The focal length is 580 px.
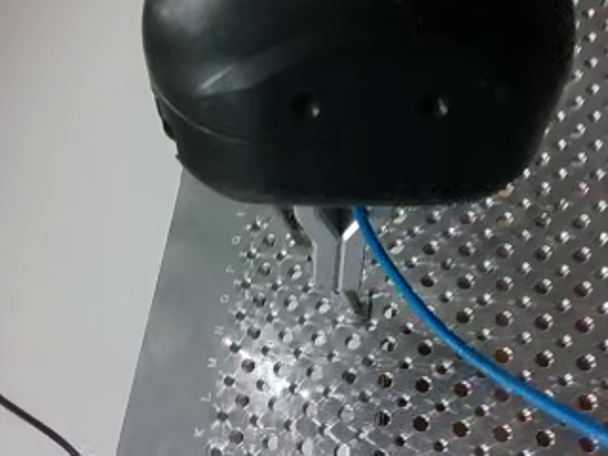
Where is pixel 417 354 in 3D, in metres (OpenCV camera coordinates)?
(0.063, 0.070, 0.320)

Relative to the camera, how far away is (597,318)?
0.307m

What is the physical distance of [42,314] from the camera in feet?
3.666

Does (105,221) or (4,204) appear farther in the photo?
(4,204)

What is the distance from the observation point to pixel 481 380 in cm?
30.7

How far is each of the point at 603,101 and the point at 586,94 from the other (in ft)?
0.035

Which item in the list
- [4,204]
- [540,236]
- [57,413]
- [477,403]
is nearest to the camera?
[477,403]

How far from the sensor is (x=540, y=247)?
328 mm

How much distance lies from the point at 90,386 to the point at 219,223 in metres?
0.781

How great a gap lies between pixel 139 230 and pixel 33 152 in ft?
1.310

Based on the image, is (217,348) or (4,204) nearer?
(217,348)

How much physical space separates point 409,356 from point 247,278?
109 mm

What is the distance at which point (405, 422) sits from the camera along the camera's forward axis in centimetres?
30.7

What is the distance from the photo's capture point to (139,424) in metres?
0.337

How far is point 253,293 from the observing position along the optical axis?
354 millimetres

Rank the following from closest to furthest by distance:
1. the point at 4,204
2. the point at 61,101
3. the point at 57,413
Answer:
the point at 57,413 → the point at 4,204 → the point at 61,101

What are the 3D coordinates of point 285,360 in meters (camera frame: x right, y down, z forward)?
(-0.010, 0.077, 0.334)

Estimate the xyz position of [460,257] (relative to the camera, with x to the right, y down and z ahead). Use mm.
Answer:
(90, 17, 335)

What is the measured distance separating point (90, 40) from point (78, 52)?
0.138 feet

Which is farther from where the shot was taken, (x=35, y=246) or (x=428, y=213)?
(x=35, y=246)

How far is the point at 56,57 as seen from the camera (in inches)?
58.66

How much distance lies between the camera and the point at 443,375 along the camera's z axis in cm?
31.3

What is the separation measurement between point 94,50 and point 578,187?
4.598ft
